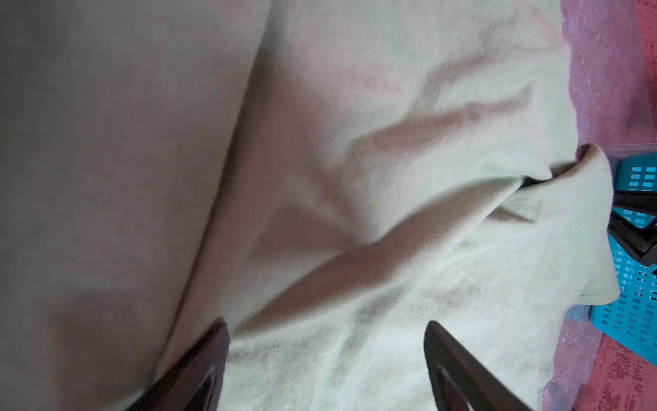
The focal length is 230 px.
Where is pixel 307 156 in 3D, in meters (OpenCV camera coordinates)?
(-0.009, -0.020, 0.105)

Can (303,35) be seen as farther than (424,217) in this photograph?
No

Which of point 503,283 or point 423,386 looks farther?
point 503,283

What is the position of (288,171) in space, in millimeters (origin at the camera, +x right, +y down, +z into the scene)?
(-17, -14, 102)

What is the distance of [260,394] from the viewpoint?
11.0 cm

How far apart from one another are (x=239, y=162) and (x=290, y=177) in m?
0.022

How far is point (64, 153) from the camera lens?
6.7cm

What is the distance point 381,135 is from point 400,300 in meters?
0.092

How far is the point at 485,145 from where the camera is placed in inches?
5.28

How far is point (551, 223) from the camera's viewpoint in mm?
198

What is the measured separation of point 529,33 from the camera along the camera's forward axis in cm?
13.7

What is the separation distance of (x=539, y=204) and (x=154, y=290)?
0.246 metres

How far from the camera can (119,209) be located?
75mm

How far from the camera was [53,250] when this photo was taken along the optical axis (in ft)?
0.226

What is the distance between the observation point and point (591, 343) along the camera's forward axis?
0.462m

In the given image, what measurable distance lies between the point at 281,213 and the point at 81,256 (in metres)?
0.066

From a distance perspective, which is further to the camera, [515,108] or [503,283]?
[503,283]

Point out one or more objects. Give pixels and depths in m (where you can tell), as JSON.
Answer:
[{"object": "teal mesh basket", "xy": [636, 309]}, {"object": "cloth", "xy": [356, 177], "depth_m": 0.118}]
